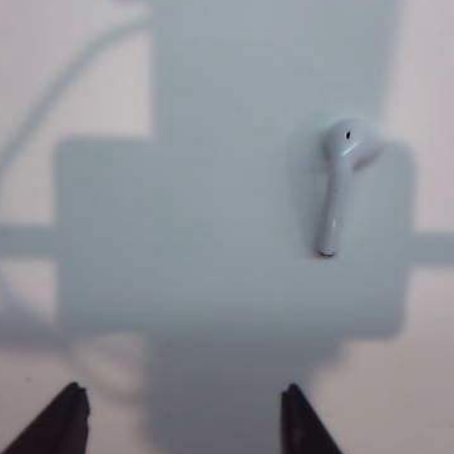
By how much, and which way, is the wireless earphone seen at (351, 146) off to the side of the gripper? No need to be exact. Spell it out.
Answer:
right four centimetres
how far do I still have to push forward to be even with the wireless earphone seen at (351, 146)
No need to be exact. Spell it out.
Answer:
ten centimetres
